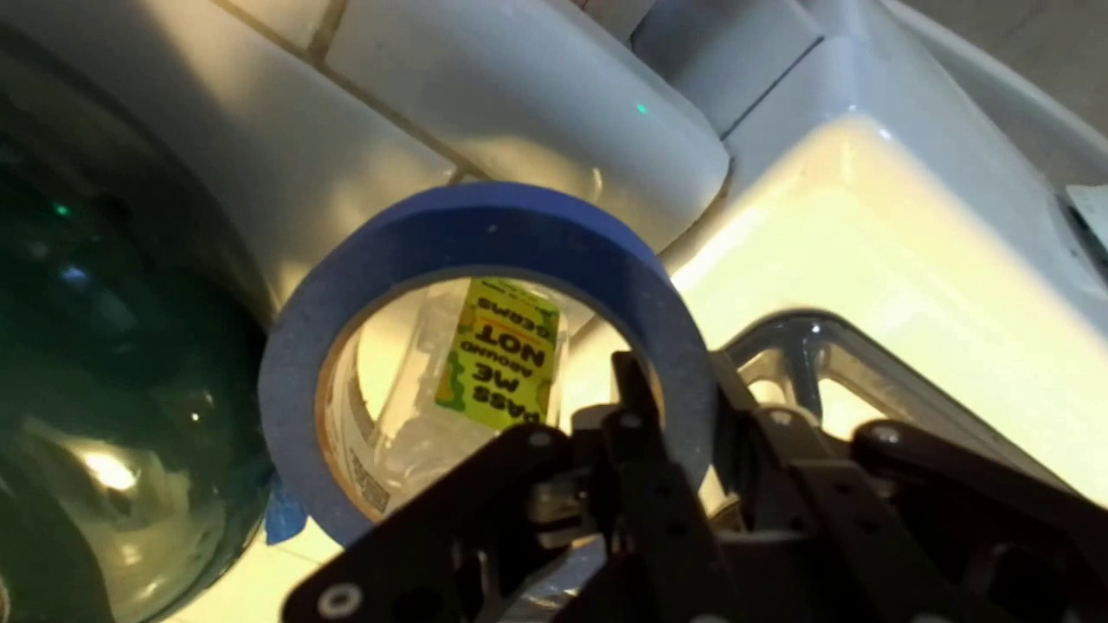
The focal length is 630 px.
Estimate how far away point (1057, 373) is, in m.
0.21
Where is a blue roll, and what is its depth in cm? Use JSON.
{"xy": [294, 380], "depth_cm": 13.9}
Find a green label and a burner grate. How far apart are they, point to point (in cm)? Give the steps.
Green label: pixel (503, 355), depth ≈ 16.7 cm
Burner grate: pixel (804, 346), depth ≈ 20.0 cm
Difference in the image plane ≈ 9.2 cm
Depth difference = 20.0 - 16.7 = 3.3 cm
Distance = √(difference in the image plane² + depth difference²) = √(9.2² + 3.3²) = 9.8 cm
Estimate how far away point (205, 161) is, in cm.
17.1
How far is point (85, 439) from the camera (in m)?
0.14
